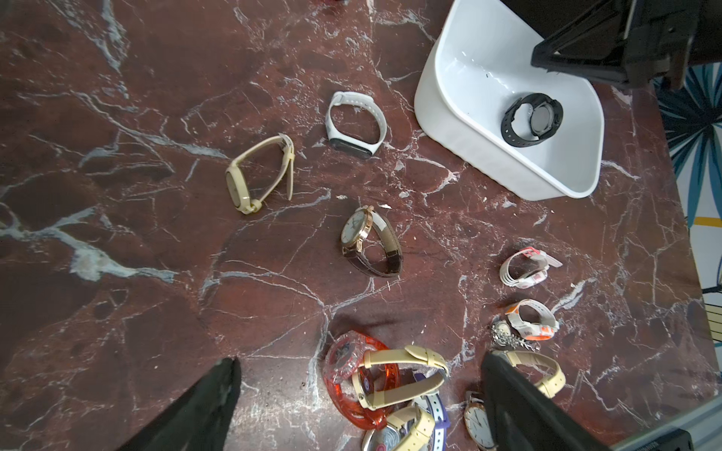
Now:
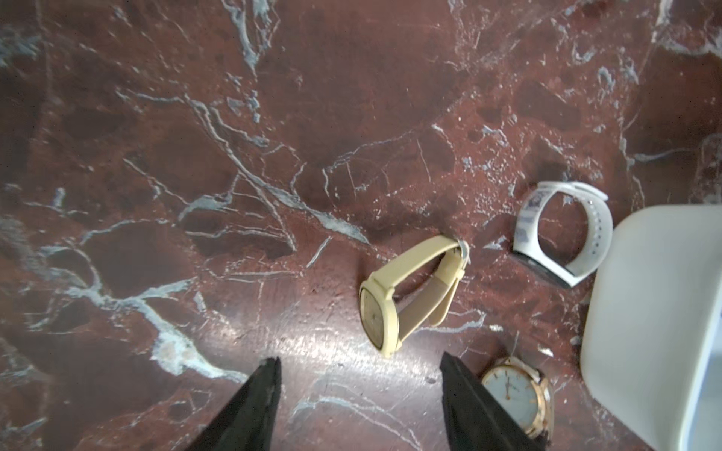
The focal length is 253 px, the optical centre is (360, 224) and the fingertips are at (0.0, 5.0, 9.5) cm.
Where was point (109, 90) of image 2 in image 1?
[13, 95]
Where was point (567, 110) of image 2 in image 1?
[335, 62]
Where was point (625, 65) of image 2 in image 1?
[360, 34]
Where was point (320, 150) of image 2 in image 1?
[176, 107]
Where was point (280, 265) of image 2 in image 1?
[165, 183]
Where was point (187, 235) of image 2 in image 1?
[87, 176]
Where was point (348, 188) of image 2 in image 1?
[202, 126]
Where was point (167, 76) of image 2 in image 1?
[55, 81]
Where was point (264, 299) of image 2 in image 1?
[158, 209]
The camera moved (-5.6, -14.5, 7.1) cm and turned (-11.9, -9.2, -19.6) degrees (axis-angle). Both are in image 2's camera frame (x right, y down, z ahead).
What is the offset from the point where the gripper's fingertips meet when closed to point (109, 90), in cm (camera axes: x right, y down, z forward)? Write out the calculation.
Match in image 1: (13, 95)
Lens distortion: small
Without the rotation = (13, 95) rotated by (11.9, 9.2, 19.6) degrees = (130, -55)
Shift in y = -55 − 90 = -145 px
Pixels from centre = -55 − 224 = -279 px
Depth = (focal length × move down − pixels from centre × move ahead) ÷ shift = (253 × (-14.5) − (-279) × 7.1) ÷ (-145) = (-3668.5 − (-1980.9)) ÷ (-145) = -1687.6 ÷ (-145) = 11.6 cm
Right of the camera ≈ -11.6 cm
Down from the camera ≈ -5.8 cm
Offset = (right, down, depth) − fingertips = (-11.6, -5.8, 11.6) − (0.0, 5.0, 9.5) = (-11.6, -10.8, 2.1) cm
Between the fingers? no
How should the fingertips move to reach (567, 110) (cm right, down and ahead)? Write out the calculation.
Match in image 1: (335, 62)
Lens distortion: small, but non-square pixels can throw off triangulation
Depth ≈ 16.7 cm
Right of the camera ≈ 13.8 cm
Down from the camera ≈ -7.1 cm
Offset = (right, down, depth) − fingertips = (13.8, -7.1, 16.7) − (0.0, 5.0, 9.5) = (13.8, -12.1, 7.2) cm
Between the fingers? no
